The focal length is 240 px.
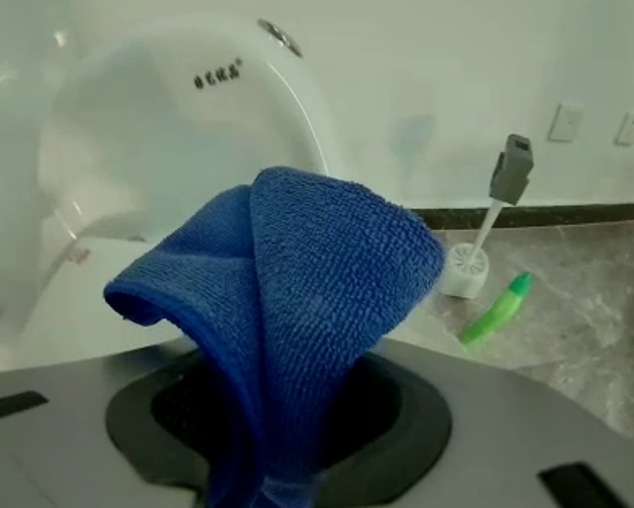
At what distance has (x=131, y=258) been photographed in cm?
20.2

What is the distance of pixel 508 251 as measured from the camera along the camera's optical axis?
62.0 cm

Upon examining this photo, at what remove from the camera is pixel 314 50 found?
33.9cm

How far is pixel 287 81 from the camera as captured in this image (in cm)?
13.7

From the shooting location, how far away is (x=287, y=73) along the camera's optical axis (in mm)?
136

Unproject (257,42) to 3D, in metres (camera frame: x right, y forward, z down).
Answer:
(-0.038, 0.127, -0.145)

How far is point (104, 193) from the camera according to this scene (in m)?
0.225

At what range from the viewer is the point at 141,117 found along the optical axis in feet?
0.548

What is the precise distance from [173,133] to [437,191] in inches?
23.37

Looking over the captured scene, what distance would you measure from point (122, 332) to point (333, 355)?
0.199m

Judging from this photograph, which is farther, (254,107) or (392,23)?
(392,23)

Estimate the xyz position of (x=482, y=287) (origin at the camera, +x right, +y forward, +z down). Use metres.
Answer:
(0.425, 0.585, 0.096)

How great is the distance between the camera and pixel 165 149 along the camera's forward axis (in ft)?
0.615

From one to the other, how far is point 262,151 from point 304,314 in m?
0.143

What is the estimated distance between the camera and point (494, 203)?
39.2 centimetres

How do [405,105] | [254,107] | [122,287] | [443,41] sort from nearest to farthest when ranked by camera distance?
[122,287]
[254,107]
[443,41]
[405,105]

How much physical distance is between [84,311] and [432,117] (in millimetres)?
621

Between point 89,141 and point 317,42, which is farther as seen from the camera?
point 317,42

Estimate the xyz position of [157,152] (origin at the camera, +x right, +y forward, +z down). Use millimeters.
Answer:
(-153, 190, -94)

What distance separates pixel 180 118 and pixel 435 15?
0.431 meters

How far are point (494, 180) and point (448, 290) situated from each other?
30.3 centimetres

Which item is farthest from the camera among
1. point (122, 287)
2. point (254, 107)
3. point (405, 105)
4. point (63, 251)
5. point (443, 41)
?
point (405, 105)

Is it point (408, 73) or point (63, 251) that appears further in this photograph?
point (408, 73)
